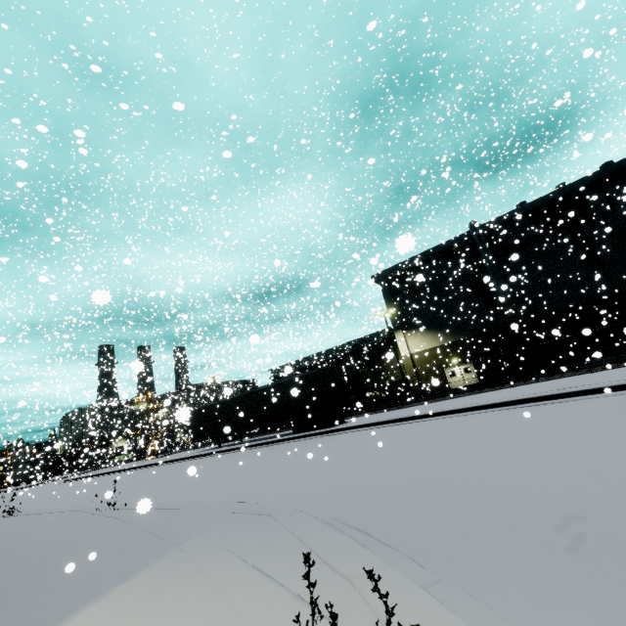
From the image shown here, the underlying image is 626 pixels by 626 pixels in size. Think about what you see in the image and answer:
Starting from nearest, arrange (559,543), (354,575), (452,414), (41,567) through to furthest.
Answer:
(354,575), (559,543), (41,567), (452,414)

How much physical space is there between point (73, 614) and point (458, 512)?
3878 millimetres

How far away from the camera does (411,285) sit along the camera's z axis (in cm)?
3784

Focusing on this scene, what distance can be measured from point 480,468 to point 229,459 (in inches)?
596

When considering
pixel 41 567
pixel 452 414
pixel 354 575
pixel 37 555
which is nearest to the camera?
pixel 354 575

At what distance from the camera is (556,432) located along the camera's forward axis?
20.6 ft

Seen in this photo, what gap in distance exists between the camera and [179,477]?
547 inches

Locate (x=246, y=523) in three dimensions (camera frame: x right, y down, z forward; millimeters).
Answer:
(-859, 2741, 4070)

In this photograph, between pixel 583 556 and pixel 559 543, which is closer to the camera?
pixel 583 556

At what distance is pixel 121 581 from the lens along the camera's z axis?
10.4 ft

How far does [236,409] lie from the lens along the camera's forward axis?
80.5ft

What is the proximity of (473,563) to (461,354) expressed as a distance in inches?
1359

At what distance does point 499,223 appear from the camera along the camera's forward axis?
32.1m

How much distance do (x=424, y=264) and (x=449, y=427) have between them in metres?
30.0

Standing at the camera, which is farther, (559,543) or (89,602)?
(89,602)

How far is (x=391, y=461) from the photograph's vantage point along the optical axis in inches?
281

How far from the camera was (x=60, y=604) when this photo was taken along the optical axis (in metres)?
2.94

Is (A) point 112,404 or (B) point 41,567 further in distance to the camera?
(A) point 112,404

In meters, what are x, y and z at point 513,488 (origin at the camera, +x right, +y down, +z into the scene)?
(2.53, 2.22, 3.96)

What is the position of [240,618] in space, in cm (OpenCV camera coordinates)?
(-49, 206, 211)

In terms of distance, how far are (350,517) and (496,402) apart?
9.86 m

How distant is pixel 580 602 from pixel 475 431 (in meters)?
7.06

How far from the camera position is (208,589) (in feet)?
8.51
